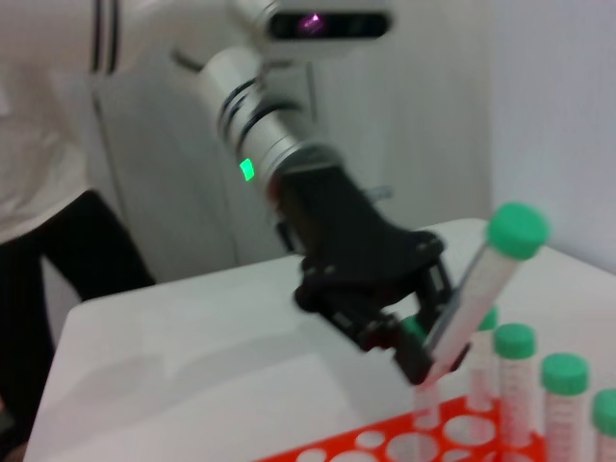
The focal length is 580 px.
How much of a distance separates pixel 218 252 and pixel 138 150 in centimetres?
51.4

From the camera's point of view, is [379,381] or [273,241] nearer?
[379,381]

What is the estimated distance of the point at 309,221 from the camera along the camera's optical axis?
35.2 centimetres

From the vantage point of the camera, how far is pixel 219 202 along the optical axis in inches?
92.39

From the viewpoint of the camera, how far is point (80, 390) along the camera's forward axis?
1.915 feet

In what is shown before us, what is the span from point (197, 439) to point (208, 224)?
1.922 m

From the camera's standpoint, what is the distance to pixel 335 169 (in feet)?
1.232

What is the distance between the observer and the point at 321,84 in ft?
6.630

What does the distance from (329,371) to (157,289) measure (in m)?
0.355

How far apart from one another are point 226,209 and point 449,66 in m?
1.359

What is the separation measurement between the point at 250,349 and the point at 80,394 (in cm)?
17.1

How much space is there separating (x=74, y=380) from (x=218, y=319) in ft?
0.567

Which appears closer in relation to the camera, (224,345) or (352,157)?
(224,345)

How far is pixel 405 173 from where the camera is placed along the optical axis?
149.7 cm

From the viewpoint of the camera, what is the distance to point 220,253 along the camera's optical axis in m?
2.414

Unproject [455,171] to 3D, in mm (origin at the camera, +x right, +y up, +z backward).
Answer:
(301, 130, -1242)

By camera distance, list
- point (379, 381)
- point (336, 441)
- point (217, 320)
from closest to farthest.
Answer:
point (336, 441)
point (379, 381)
point (217, 320)

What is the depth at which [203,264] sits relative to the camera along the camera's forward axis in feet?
7.937

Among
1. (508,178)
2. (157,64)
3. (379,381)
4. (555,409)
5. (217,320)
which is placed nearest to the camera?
(555,409)

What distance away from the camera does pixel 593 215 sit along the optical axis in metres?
0.732

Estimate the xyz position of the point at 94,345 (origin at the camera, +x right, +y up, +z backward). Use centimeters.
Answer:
(-25.3, -12.9, -67.6)

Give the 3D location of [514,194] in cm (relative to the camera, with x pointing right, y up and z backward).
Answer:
(30.3, 5.7, -88.8)

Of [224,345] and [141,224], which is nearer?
[224,345]
